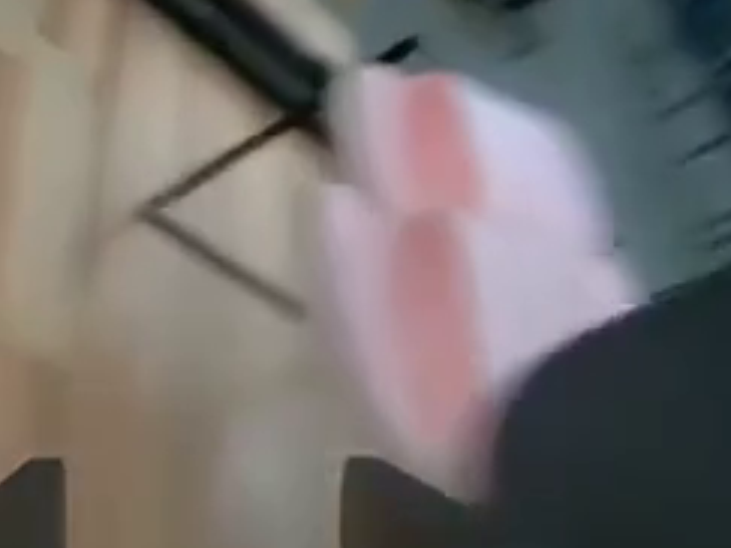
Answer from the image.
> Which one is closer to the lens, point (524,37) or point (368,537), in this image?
Point (368,537).
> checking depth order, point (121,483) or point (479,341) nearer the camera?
Point (479,341).
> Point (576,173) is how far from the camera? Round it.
18 inches.
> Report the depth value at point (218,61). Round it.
27 inches.
